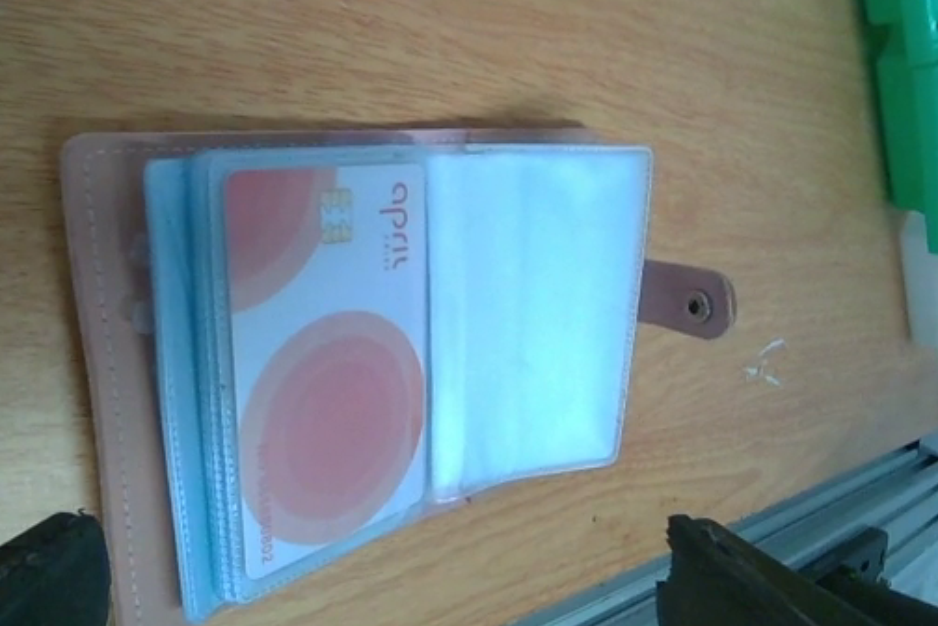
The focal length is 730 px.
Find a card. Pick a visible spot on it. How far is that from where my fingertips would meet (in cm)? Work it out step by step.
Where the fingertips would meet: at (382, 556), depth ≈ 9.5 cm
Card: at (328, 267), depth ≈ 15.5 cm
Forward = object depth - fingertip depth = 15.5 - 9.5 = 6.0 cm
Right of the fingertips ≈ -1.1 cm
Down from the fingertips ≈ -4.0 cm
Distance = √(forward² + right² + down²) = √(6.0² + (-1.1)² + (-4.0)²) = 7.3 cm
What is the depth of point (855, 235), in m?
0.386
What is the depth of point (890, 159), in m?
0.387
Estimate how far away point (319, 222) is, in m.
0.152
